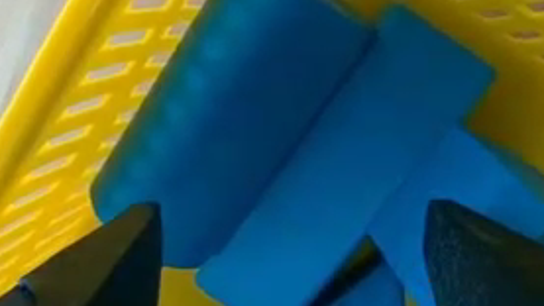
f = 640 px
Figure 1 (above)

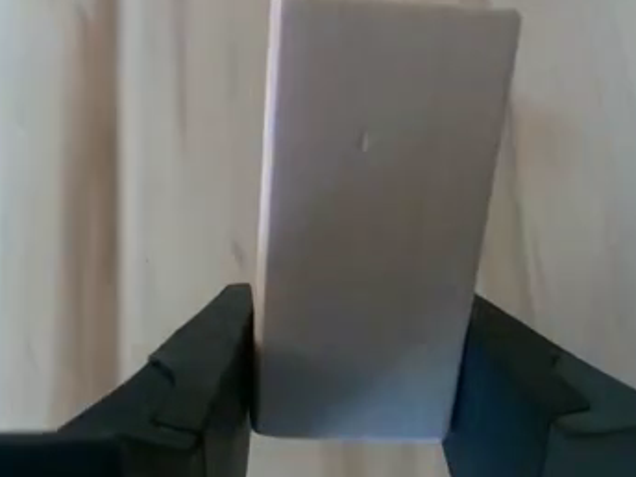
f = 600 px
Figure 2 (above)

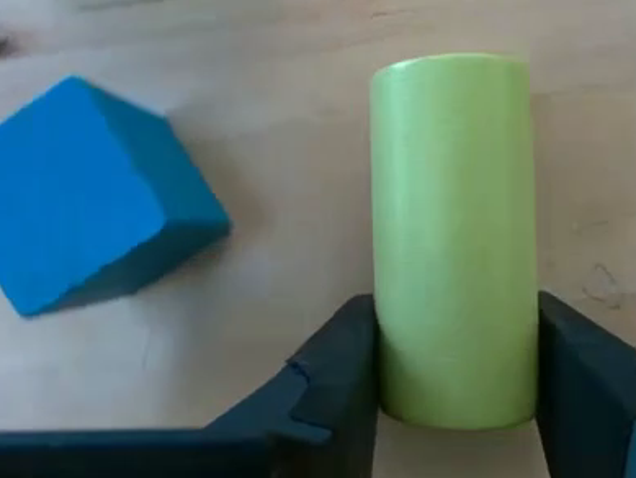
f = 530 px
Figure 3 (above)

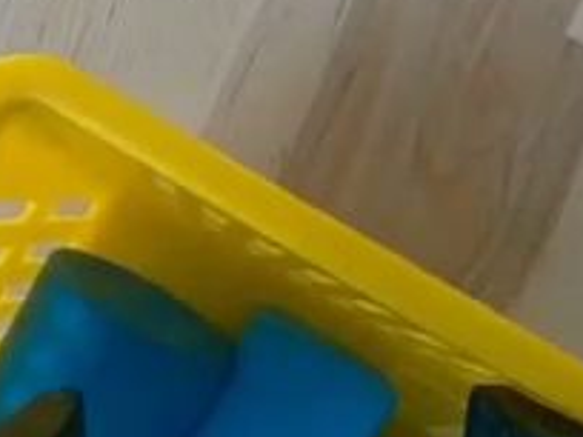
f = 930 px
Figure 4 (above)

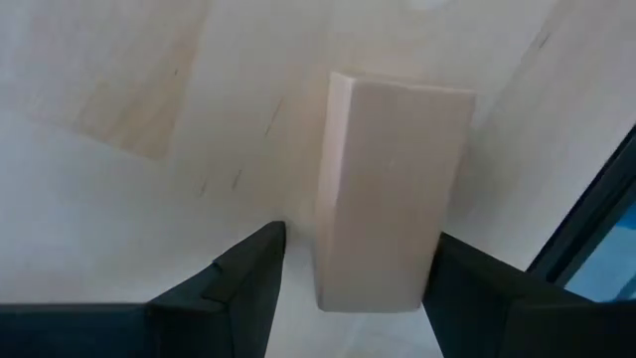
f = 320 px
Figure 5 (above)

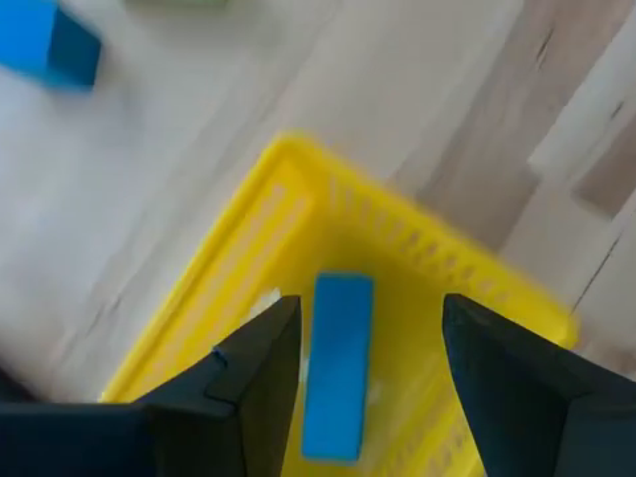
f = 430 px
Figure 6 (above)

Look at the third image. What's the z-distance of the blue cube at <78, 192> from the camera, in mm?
Around 89 millimeters
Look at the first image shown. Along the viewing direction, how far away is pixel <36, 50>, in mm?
Around 150 millimeters
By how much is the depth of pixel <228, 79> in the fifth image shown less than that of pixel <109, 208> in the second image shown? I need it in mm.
61 millimeters
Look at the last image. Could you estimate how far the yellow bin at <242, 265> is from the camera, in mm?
Around 174 millimeters
